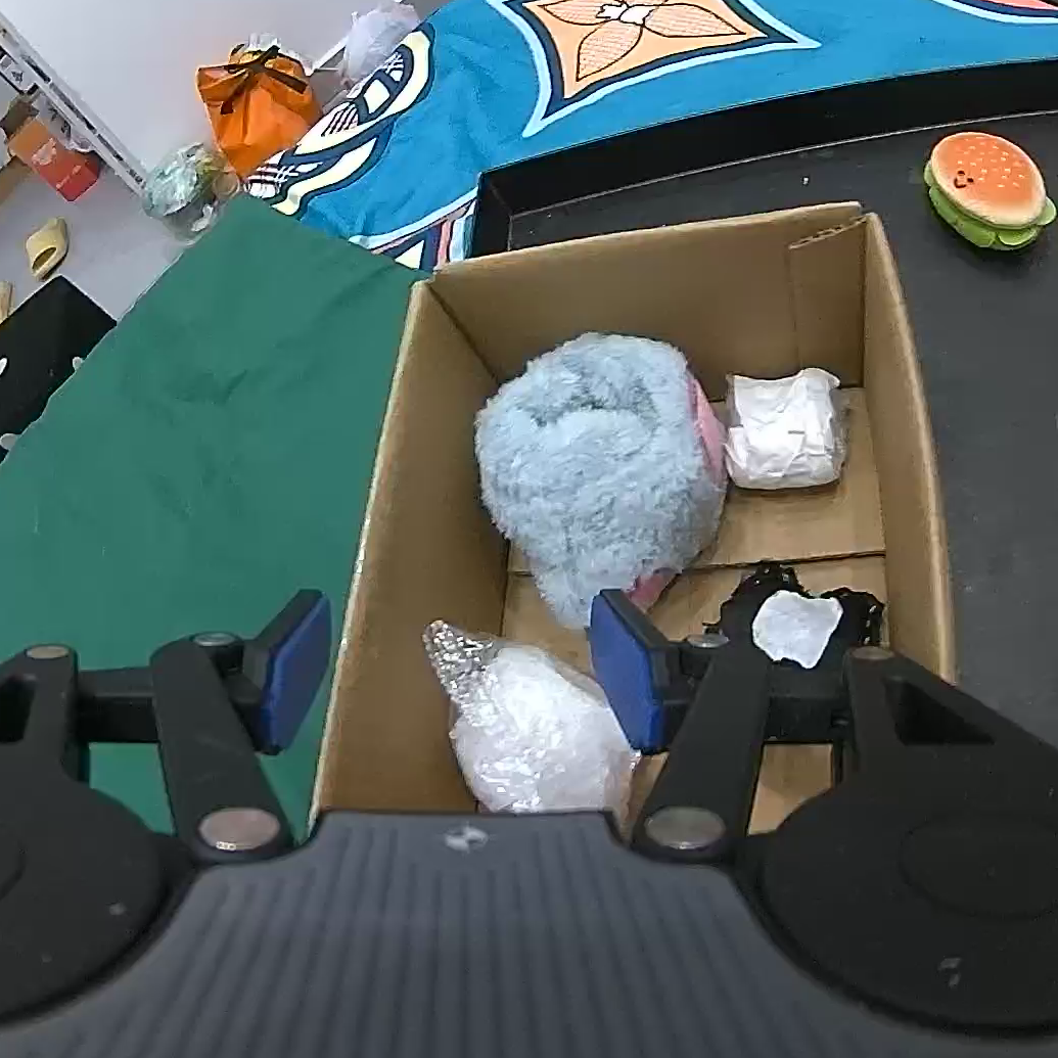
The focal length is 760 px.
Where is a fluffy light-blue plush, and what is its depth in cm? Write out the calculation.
Location: (595, 476)
Edge pixels: (499, 529), (693, 412)
Size in pixels = √((693 − 499)² + (529 − 412)²) = 227 px
True size ≈ 7.0 cm
Distance from the camera = focal length × true size / size in pixels = 760 × 7.0 / 227 = 23.4 cm
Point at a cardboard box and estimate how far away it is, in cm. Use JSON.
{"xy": [777, 292], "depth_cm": 23.2}
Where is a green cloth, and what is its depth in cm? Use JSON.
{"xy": [192, 481], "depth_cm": 42.1}
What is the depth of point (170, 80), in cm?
126.2
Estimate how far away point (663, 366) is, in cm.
23.6
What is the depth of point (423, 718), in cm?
22.2
